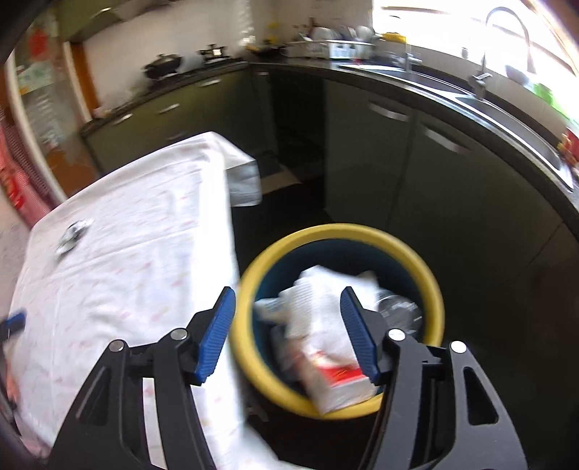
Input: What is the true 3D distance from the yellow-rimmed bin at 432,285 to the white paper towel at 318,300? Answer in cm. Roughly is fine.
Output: Best guess: 14 centimetres.
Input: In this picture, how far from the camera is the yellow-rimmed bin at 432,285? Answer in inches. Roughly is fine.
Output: 8 inches.
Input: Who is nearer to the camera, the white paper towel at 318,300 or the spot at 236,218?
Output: The white paper towel at 318,300 is nearer the lens.
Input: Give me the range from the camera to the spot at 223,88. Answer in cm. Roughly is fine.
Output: The spot at 223,88 sits about 120 centimetres away.
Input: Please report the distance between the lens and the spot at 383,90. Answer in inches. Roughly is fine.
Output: It's roughly 17 inches from the lens.
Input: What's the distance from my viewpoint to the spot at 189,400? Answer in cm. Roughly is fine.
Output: It's roughly 5 centimetres from the lens.
